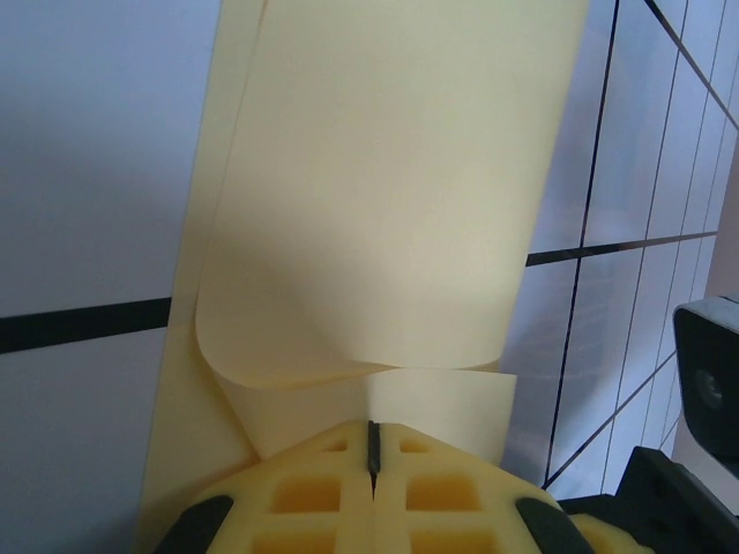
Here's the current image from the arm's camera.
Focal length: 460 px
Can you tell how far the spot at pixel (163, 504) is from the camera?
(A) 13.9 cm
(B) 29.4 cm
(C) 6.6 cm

C

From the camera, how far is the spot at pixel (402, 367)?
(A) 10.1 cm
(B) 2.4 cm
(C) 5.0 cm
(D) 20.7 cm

A

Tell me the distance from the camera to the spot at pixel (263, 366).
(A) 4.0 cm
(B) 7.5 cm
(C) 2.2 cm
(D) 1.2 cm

B

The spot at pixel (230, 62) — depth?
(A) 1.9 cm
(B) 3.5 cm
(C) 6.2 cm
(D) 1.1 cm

C

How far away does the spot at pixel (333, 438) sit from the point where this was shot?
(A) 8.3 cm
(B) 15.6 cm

A

